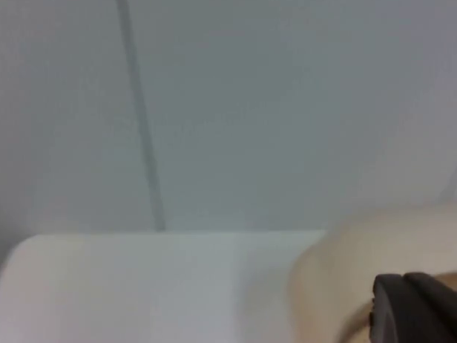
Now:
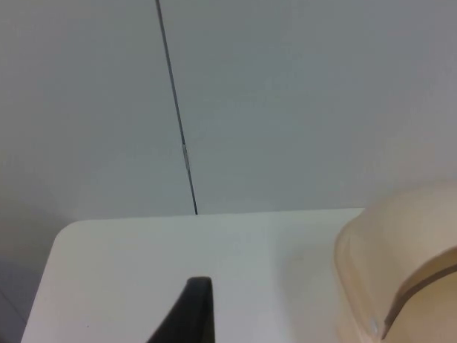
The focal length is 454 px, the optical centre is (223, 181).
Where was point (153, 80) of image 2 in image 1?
[114, 91]
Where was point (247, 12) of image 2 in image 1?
[210, 24]
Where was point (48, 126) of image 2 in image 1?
[6, 135]
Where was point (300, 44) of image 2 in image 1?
[267, 60]
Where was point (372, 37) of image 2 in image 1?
[340, 55]
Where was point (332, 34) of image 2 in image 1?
[299, 50]
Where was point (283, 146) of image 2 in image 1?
[252, 163]
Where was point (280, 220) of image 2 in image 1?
[250, 238]
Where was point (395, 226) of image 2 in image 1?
[352, 254]
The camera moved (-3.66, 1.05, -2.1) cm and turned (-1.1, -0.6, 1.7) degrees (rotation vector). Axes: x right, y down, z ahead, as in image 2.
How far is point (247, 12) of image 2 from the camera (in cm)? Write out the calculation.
Same point in image 1: (210, 24)
Lens distortion: small
With the camera's turn undone = (210, 24) rotated by (1.1, 0.6, -1.7) degrees = (210, 15)
Shift in x = 210 − 247 = -37 px
Pixels from centre = 210 − 223 = -13 px
Depth = (focal length × move right − pixels from centre × move ahead) / shift = (454 × (-3.66) − (-13) × (-2.1)) / (-37) = (-1661.64 − 27.3) / (-37) = -1688.94 / (-37) = 45.6 cm
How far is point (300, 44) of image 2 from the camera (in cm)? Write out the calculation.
Same point in image 1: (267, 60)
Lens distortion: small
With the camera's turn undone = (267, 60) rotated by (1.1, 0.6, -1.7) degrees = (268, 49)
Shift in x = 268 − 300 = -32 px
Pixels from centre = 268 − 223 = 45 px
Depth = (focal length × move right − pixels from centre × move ahead) / shift = (454 × (-3.66) − 45 × (-2.1)) / (-32) = (-1661.64 − (-94.5)) / (-32) = -1567.14 / (-32) = 49.0 cm
